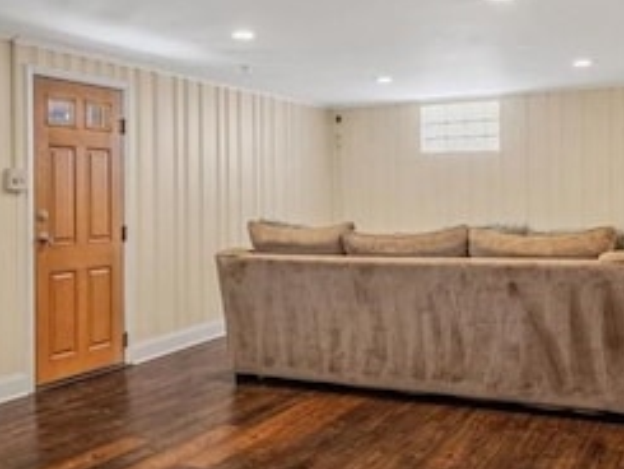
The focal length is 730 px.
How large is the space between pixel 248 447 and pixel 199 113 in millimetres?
3553

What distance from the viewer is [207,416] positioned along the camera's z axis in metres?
4.27

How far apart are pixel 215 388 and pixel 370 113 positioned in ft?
15.1

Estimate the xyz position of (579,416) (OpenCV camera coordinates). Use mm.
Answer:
(1497, 1012, 4142)

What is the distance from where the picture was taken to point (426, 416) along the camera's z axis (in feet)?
13.8

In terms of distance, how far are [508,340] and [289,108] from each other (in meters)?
4.46

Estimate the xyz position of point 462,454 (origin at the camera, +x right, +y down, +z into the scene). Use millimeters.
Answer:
(723, 1054, 3570)

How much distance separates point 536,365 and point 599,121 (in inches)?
157

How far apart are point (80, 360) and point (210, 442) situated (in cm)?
185

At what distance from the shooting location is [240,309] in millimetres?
4997

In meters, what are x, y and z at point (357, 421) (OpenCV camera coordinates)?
(0.26, 1.04, 4.14)

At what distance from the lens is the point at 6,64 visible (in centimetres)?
470

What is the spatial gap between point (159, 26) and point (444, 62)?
2434mm

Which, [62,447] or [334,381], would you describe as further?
[334,381]

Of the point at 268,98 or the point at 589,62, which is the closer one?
the point at 589,62

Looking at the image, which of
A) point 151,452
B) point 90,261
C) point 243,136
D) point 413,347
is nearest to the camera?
point 151,452

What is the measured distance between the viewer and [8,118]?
15.5ft

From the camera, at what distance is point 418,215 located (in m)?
8.37

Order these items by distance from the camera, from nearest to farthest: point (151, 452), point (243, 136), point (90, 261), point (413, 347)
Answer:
point (151, 452) → point (413, 347) → point (90, 261) → point (243, 136)

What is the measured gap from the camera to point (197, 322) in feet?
21.1

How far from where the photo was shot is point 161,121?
6.02 metres

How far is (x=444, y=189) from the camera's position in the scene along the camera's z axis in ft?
26.8

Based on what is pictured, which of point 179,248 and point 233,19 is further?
point 179,248
